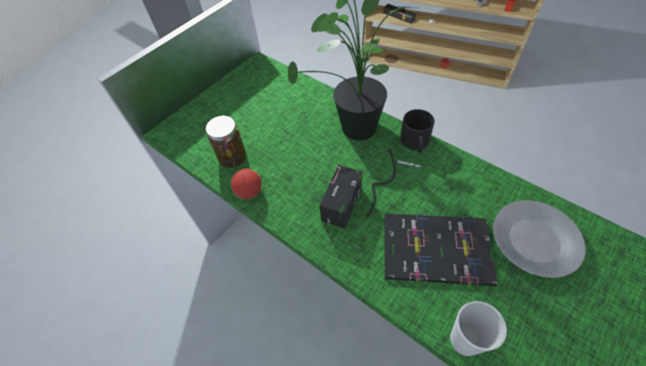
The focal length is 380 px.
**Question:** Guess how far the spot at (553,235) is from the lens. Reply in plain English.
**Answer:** 87.0 cm or so.

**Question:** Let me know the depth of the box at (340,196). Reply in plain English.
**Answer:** Depth: 88.2 cm.

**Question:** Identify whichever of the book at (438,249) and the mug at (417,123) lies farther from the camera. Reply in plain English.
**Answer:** Looks like the mug.

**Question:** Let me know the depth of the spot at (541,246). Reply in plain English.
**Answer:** I'd estimate 85.7 cm.

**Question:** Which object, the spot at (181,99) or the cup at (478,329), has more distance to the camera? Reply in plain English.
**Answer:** The spot at (181,99) is further.

